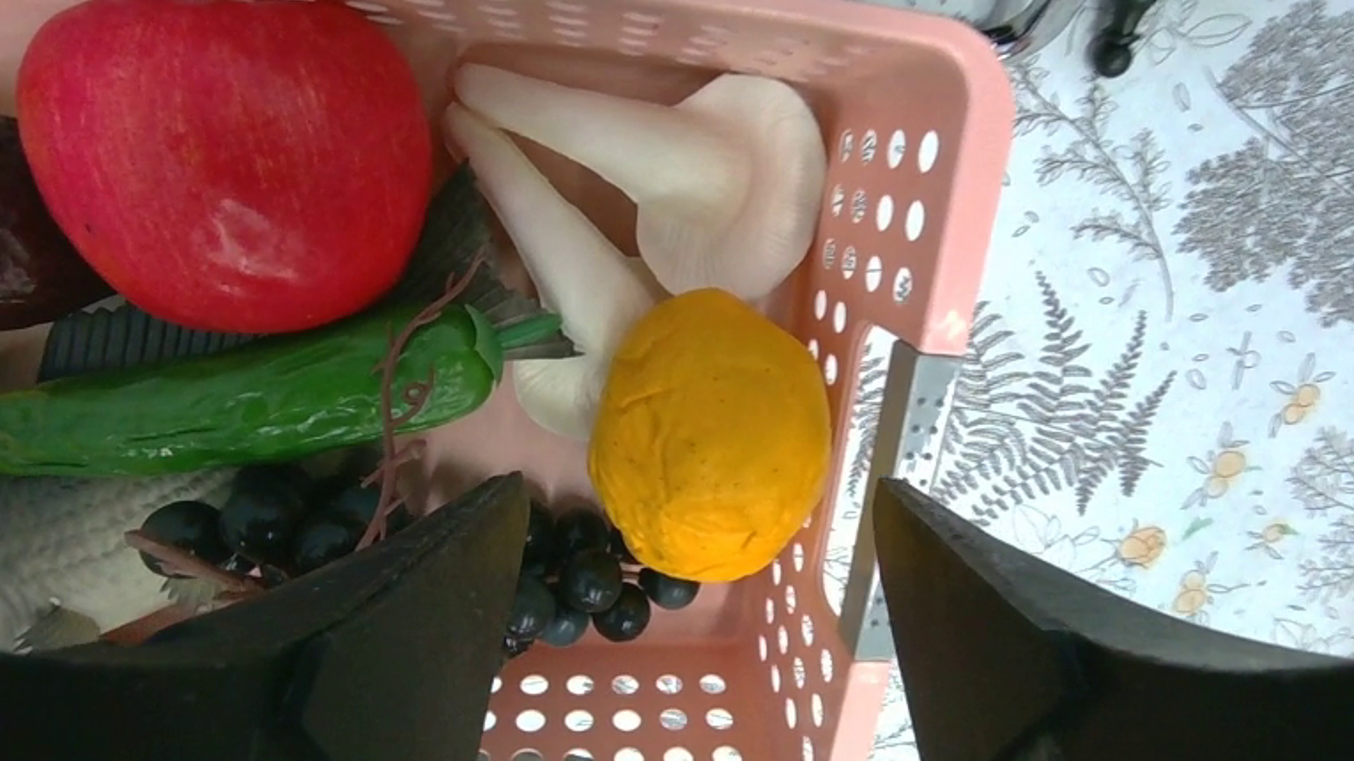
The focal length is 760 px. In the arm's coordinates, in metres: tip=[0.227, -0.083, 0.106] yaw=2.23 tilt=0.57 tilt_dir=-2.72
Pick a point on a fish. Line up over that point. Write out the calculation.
Fish: pixel (55, 583)
Spot straight below the gripper: (681, 445)
Offset right in the picture ≈ -0.161 m
Offset up in the picture ≈ -0.044 m
Picture right, in the arm's axes = (cos(yaw), sin(yaw)) = (cos(2.23), sin(2.23)) = (-0.612, 0.790)
Picture up, in the arm's axes = (-sin(yaw), cos(yaw)) = (-0.790, -0.612)
Move = offset right × picture right + offset up × picture up = -0.161 × (-0.612, 0.790) + (-0.044) × (-0.790, -0.612) = (0.133, -0.100) m
Goal = tip + move = (0.227, -0.083) + (0.133, -0.100) = (0.360, -0.183) m
Distance to move = √(0.133² + (-0.100)²) = 0.166 m
Already lined up (within 0.02 m)? 0.166 ≥ 0.02, so no
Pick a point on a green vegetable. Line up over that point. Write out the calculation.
Green vegetable: pixel (264, 402)
Spot straight below the gripper: (681, 445)
Offset right in the picture ≈ -0.092 m
Offset up in the picture ≈ 0.010 m
Picture right, in the arm's axes = (cos(yaw), sin(yaw)) = (cos(2.23), sin(2.23)) = (-0.612, 0.790)
Picture up, in the arm's axes = (-sin(yaw), cos(yaw)) = (-0.790, -0.612)
Move = offset right × picture right + offset up × picture up = -0.092 × (-0.612, 0.790) + 0.010 × (-0.790, -0.612) = (0.048, -0.079) m
Goal = tip + move = (0.227, -0.083) + (0.048, -0.079) = (0.275, -0.162) m
Distance to move = √(0.048² + (-0.079)²) = 0.092 m
Already lined up (within 0.02 m)? 0.092 ≥ 0.02, so no
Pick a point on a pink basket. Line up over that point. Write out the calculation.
Pink basket: pixel (712, 717)
Spot straight below the gripper: (681, 445)
Offset right in the picture ≈ 0.013 m
Offset up in the picture ≈ -0.107 m
Picture right, in the arm's axes = (cos(yaw), sin(yaw)) = (cos(2.23), sin(2.23)) = (-0.612, 0.790)
Picture up, in the arm's axes = (-sin(yaw), cos(yaw)) = (-0.790, -0.612)
Move = offset right × picture right + offset up × picture up = 0.013 × (-0.612, 0.790) + (-0.107) × (-0.790, -0.612) = (0.077, 0.076) m
Goal = tip + move = (0.227, -0.083) + (0.077, 0.076) = (0.304, -0.007) m
Distance to move = √(0.077² + 0.076²) = 0.108 m
Already lined up (within 0.02 m)? 0.108 ≥ 0.02, so no
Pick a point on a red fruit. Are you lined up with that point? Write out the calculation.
Red fruit: pixel (222, 122)
Spot straight below the gripper: (681, 445)
Offset right in the picture ≈ -0.088 m
Offset up in the picture ≈ 0.069 m
Picture right, in the arm's axes = (cos(yaw), sin(yaw)) = (cos(2.23), sin(2.23)) = (-0.612, 0.790)
Picture up, in the arm's axes = (-sin(yaw), cos(yaw)) = (-0.790, -0.612)
Move = offset right × picture right + offset up × picture up = -0.088 × (-0.612, 0.790) + 0.069 × (-0.790, -0.612) = (-0.001, -0.112) m
Goal = tip + move = (0.227, -0.083) + (-0.001, -0.112) = (0.226, -0.195) m
Distance to move = √((-0.001)² + (-0.112)²) = 0.112 m
Lined up (within 0.02 m)? 0.112 ≥ 0.02, so no
